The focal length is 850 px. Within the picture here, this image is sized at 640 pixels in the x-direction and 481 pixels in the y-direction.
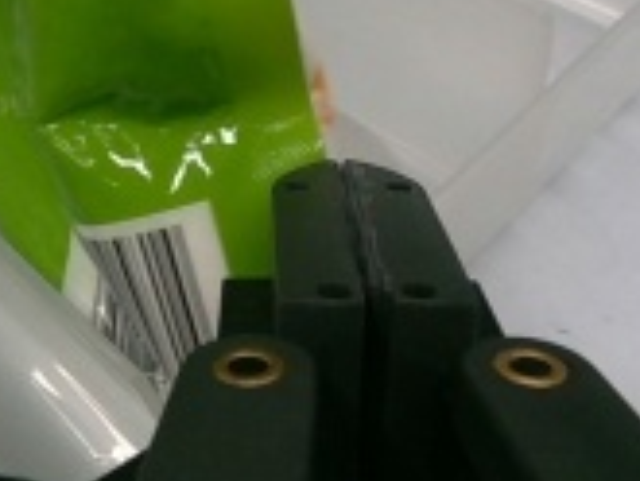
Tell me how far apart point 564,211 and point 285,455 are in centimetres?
16.8

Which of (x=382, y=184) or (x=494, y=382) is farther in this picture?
(x=382, y=184)

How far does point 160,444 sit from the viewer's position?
63mm

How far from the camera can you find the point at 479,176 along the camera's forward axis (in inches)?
6.60

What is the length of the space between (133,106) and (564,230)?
134 mm

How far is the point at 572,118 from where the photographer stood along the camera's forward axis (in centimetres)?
19.6

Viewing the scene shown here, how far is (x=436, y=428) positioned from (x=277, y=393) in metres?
0.02

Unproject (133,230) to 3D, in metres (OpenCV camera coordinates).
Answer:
(-0.025, -0.001, 0.110)

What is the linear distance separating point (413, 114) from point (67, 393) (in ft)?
0.36

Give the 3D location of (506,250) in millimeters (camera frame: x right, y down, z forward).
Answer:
(45, 2, 209)

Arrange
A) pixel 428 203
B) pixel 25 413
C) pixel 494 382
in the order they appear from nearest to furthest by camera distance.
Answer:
pixel 494 382 < pixel 428 203 < pixel 25 413

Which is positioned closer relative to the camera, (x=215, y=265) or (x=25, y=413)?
(x=215, y=265)

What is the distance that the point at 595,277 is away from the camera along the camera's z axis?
20.5 cm

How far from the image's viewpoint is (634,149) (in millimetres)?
228

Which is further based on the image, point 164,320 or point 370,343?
point 164,320

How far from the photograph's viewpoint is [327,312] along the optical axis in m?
0.08

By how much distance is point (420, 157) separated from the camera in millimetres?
224

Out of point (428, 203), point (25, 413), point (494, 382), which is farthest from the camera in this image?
point (25, 413)

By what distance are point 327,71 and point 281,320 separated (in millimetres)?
156

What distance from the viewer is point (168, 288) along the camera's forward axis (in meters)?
0.12

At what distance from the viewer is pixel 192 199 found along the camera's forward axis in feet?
0.36

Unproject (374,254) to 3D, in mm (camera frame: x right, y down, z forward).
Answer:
(5, 1, 88)

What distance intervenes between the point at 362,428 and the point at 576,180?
0.507 feet
